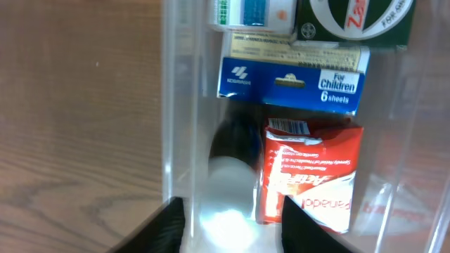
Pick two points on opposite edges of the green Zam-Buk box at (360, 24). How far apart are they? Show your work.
Actual size ≈ 6.2 cm
Endpoints: (297, 24), (410, 24)
Apparent size = 410 - 297 = 113 px
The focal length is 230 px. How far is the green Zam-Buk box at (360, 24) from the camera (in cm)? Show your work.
Depth = focal length · actual size / apparent size = 230 · 6.2 / 113 = 12.6 cm
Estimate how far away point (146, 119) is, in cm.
21.8
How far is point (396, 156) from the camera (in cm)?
19.0
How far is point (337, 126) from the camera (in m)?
0.168
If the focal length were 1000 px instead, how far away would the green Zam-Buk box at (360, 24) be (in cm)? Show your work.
Depth = focal length · actual size / apparent size = 1000 · 6.2 / 113 = 54.9 cm
